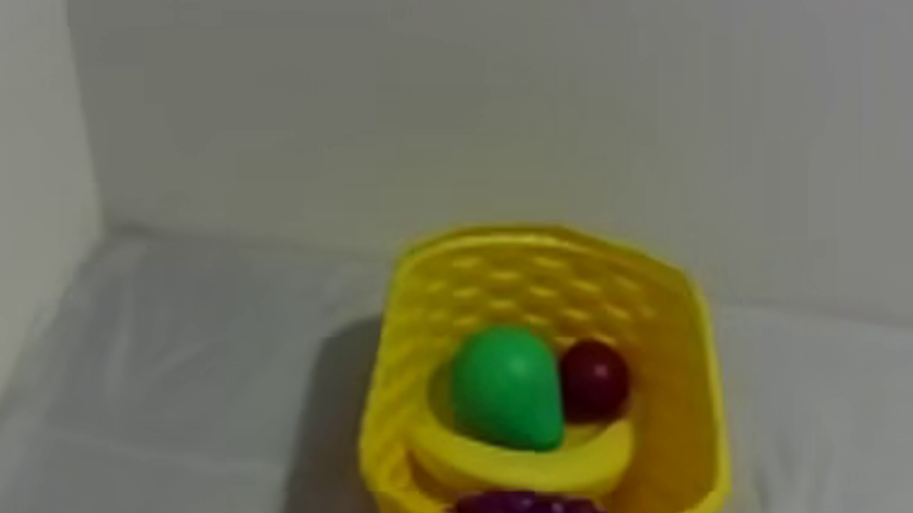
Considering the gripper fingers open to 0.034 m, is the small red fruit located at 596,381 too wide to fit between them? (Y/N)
Y

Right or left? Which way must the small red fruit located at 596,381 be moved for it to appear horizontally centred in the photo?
left

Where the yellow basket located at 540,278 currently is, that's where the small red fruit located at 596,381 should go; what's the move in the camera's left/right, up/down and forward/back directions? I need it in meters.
left: 0.034 m, up: 0.068 m, forward: 0.016 m

